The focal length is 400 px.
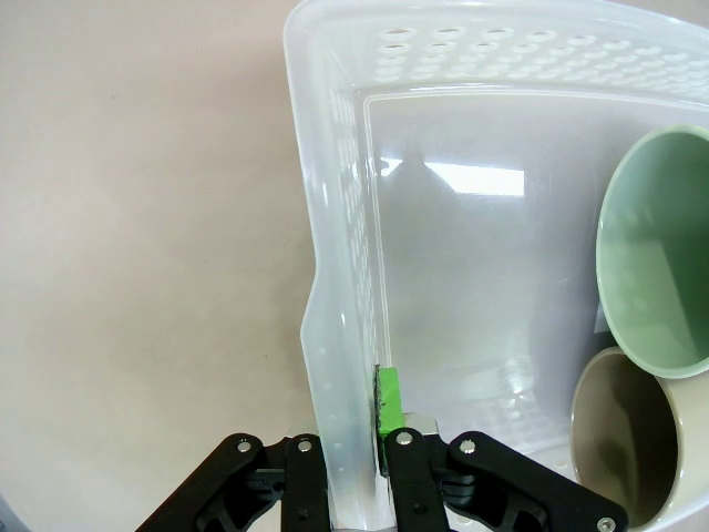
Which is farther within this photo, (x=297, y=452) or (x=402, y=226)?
(x=402, y=226)

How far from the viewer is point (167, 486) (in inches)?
8.95

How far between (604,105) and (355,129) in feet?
0.354

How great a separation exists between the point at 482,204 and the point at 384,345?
76 millimetres

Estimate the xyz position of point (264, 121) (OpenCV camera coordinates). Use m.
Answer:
(-0.036, -0.061, 0.152)

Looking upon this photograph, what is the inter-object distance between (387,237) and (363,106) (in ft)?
0.177

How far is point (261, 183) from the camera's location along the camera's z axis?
0.525 ft

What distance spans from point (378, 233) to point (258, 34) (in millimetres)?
97

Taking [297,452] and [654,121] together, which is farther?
[654,121]

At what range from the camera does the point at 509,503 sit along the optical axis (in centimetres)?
8.1

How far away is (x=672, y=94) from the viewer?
0.128 metres

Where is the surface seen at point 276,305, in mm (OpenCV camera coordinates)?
(-35, 15, 177)

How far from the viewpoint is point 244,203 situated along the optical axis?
0.536 ft

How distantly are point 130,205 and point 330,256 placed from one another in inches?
4.87

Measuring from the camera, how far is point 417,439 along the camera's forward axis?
100 mm

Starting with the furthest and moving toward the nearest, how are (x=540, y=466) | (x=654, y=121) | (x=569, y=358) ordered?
(x=569, y=358) > (x=654, y=121) > (x=540, y=466)

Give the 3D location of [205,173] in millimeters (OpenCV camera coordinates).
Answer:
(-63, -42, 160)

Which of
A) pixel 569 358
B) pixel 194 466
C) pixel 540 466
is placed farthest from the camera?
pixel 194 466

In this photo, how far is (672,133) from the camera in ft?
0.376

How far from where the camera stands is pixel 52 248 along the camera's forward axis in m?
0.177

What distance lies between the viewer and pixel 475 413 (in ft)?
0.631

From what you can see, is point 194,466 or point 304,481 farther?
point 194,466

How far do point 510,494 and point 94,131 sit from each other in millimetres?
213
